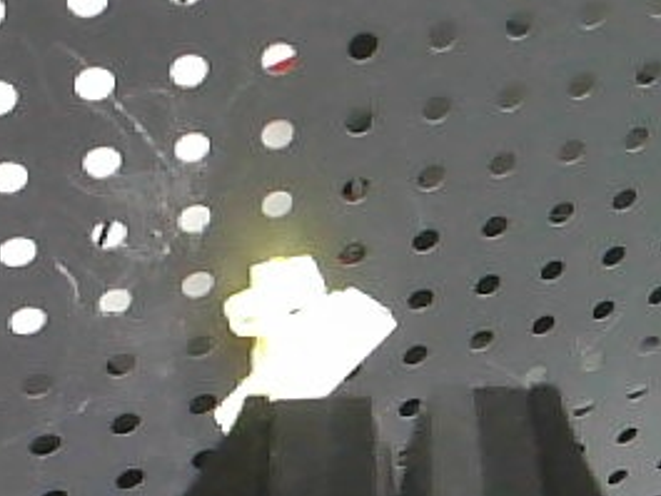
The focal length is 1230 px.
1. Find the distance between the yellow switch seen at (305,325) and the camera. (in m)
0.243 m
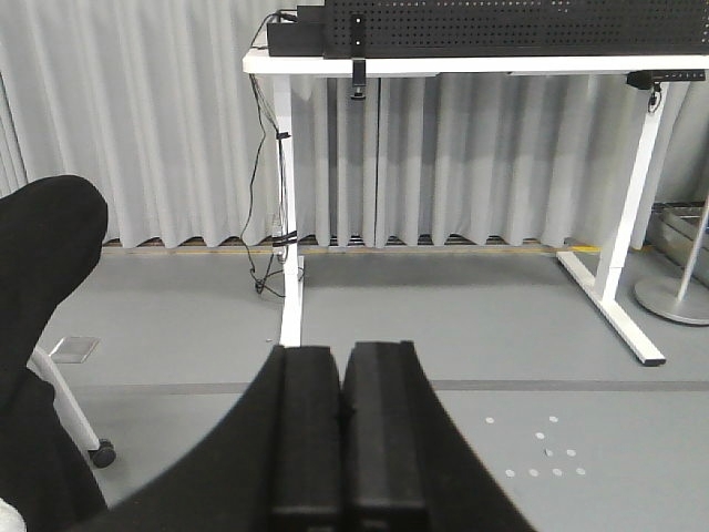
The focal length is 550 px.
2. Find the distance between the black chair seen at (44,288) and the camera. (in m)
0.772 m
